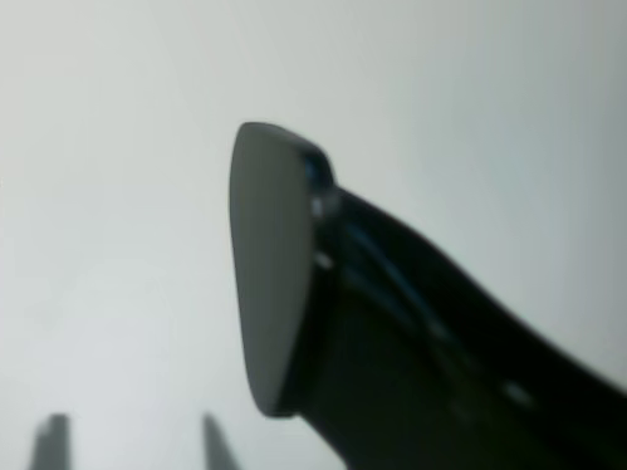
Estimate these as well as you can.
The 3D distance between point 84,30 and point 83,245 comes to 95 millimeters.
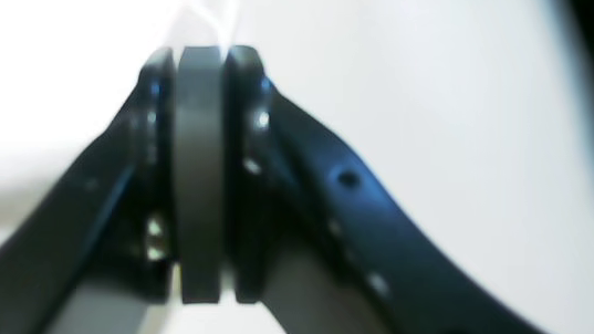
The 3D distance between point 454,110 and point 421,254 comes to 482 millimeters.
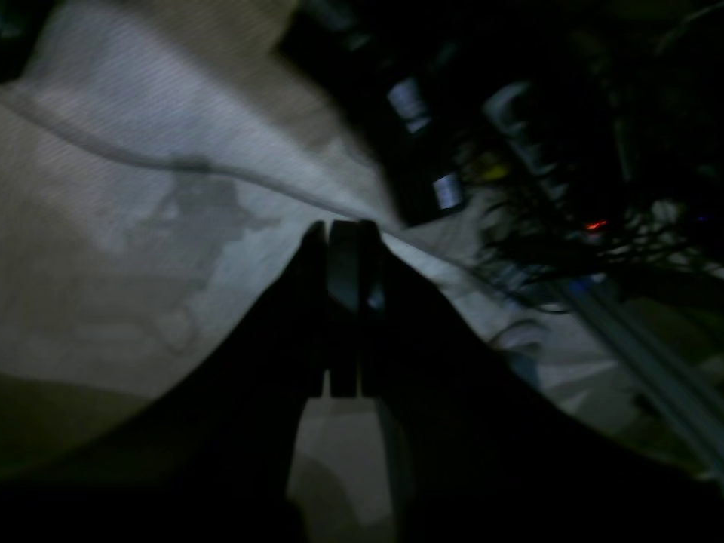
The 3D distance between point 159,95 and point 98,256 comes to 273 millimeters.
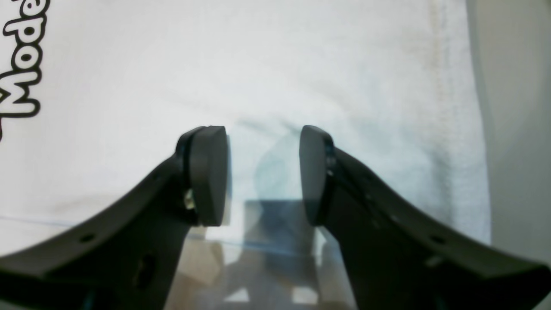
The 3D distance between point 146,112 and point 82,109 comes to 37 millimeters.
